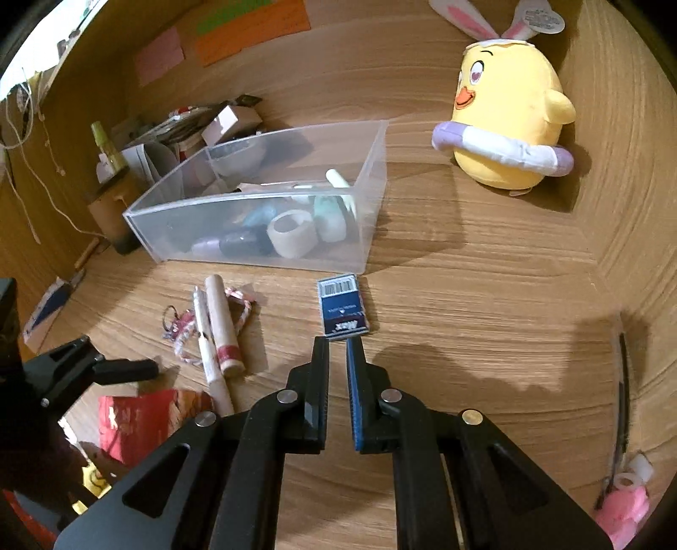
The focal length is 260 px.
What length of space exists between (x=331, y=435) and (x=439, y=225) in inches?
7.43

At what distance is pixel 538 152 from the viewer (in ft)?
0.480

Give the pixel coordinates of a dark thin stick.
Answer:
(624,398)

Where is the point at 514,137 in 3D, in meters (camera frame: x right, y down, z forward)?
(0.154, -0.123, 0.159)

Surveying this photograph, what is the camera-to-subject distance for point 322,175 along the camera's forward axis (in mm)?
301

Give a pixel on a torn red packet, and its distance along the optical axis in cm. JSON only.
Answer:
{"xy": [140, 418], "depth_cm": 9.9}

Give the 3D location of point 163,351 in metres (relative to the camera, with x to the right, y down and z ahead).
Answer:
(-0.141, 0.058, 0.177)

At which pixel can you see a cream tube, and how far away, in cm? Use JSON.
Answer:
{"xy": [224, 323], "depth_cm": 16.4}

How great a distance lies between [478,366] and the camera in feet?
0.425

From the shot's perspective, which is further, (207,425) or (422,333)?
(422,333)

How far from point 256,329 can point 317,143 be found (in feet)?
0.709

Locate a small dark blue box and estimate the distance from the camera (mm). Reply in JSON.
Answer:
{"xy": [342, 306], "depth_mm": 169}

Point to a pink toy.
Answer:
[622, 508]

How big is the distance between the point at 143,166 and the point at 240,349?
0.336 meters

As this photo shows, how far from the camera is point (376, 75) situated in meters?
0.279

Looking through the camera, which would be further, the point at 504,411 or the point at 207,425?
the point at 504,411

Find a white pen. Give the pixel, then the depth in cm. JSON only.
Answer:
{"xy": [207, 343], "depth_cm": 15.6}

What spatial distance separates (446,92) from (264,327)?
370 mm

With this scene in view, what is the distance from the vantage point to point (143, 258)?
11.37 inches

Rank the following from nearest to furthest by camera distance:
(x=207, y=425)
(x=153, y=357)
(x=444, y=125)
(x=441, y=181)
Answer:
(x=207, y=425) < (x=153, y=357) < (x=444, y=125) < (x=441, y=181)

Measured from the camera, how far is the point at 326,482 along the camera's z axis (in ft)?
0.339

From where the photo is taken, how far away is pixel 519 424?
0.099m

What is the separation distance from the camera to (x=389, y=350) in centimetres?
15.0
